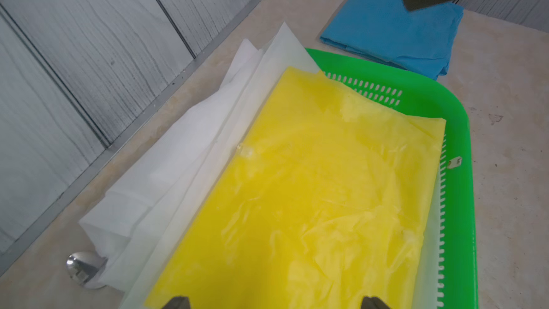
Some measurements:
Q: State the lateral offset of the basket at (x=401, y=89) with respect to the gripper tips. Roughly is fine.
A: 175 millimetres right, more or less.
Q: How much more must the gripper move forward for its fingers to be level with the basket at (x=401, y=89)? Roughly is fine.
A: Approx. 240 millimetres.
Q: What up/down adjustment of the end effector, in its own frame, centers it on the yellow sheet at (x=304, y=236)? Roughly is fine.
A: Move the gripper 28 millimetres down.
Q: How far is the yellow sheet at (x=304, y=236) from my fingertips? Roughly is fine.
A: Looks like 85 millimetres.
